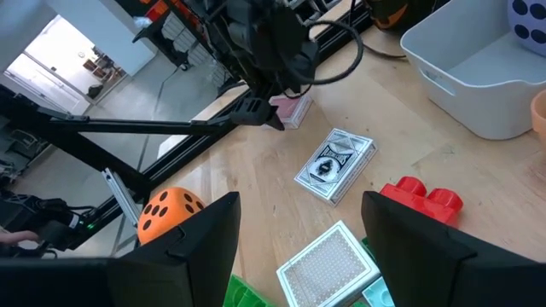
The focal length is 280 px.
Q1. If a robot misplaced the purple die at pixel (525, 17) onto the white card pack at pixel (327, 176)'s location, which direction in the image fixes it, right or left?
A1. Right.

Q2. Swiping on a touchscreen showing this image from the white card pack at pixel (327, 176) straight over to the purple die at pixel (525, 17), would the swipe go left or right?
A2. Right.

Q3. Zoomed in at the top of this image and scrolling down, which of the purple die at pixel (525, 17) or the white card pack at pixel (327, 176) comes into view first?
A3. The purple die.

